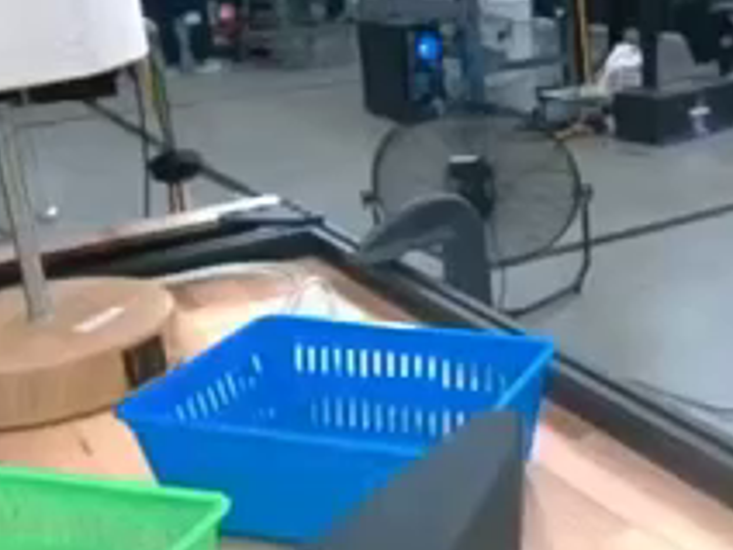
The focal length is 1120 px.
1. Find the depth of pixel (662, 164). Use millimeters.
around 4275 mm
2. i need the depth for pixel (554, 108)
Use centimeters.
around 496.0 cm
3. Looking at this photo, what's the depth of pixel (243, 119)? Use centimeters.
around 489.3 cm
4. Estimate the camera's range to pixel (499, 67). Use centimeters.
around 533.0 cm
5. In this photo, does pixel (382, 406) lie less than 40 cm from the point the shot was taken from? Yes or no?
no
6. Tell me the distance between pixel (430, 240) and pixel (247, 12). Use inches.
around 194.0 in
